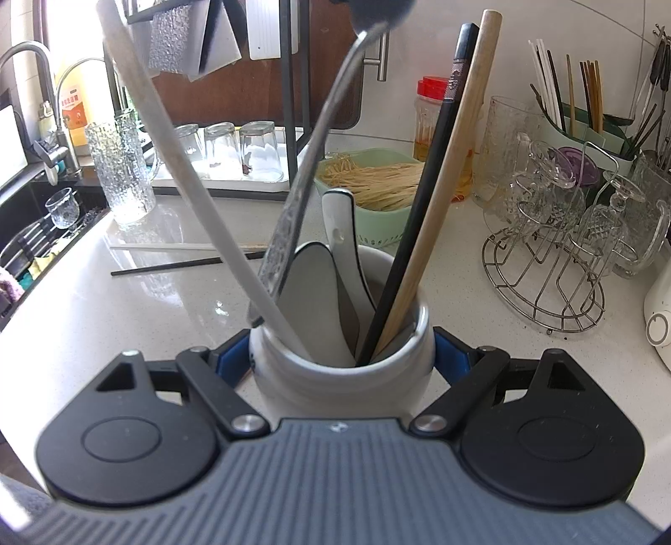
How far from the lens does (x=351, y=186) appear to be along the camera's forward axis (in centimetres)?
33.6

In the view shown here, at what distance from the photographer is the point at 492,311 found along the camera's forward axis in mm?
271

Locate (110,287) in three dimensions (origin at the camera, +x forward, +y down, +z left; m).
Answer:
(0.279, 0.029, 0.258)

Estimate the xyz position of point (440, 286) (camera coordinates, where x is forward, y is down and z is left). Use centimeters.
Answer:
(29.6, 2.3, -9.9)

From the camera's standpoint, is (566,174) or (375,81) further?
(375,81)

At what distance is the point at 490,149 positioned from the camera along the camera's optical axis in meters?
0.380

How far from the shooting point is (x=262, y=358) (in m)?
0.096

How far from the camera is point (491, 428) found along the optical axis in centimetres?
5.0

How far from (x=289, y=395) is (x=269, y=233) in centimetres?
28.1

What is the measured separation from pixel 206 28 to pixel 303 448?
416 mm

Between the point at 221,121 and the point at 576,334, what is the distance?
548 mm

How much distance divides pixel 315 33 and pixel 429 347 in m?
0.412

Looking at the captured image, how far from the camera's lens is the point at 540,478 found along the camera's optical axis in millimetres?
35

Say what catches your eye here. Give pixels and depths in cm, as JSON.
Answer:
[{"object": "counter", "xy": [126, 319], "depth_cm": 25.0}, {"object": "white chopstick", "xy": [185, 247], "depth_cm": 33.3}, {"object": "black chopstick", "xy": [168, 267], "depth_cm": 30.6}, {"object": "white jar", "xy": [342, 374], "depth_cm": 8.6}]

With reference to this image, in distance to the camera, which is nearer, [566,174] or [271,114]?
[566,174]

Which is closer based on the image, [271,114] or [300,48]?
[300,48]

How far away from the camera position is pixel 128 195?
354 mm

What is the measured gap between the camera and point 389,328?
0.108m
